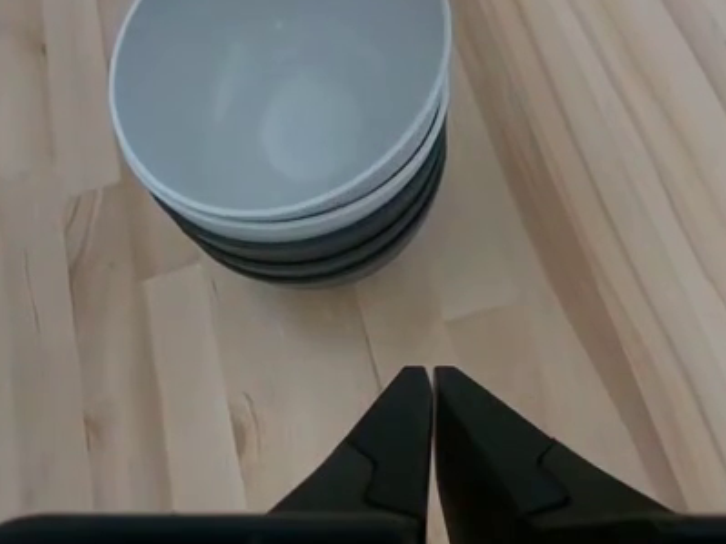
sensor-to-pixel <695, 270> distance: 33.9 cm
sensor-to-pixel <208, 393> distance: 35.6 cm
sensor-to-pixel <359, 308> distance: 36.1 cm
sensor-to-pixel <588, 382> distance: 32.6 cm
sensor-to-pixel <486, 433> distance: 7.6 cm
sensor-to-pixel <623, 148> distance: 37.3 cm
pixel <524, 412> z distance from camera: 32.6 cm
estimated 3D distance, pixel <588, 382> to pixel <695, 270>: 9.5 cm
